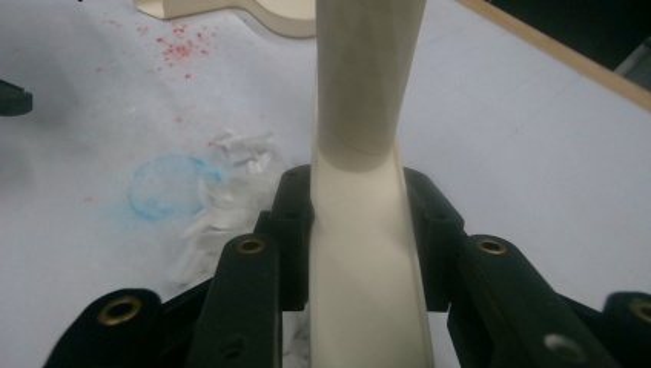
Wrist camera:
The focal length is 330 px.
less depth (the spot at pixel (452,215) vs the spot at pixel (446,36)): The spot at pixel (452,215)
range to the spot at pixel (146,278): 6.0 inches
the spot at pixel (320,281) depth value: 3.1 inches
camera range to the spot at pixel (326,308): 2.9 inches
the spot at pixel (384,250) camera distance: 3.2 inches
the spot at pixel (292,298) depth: 3.1 inches
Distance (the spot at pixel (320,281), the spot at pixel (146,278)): 4.4 inches
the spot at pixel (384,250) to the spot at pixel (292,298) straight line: 1.0 inches
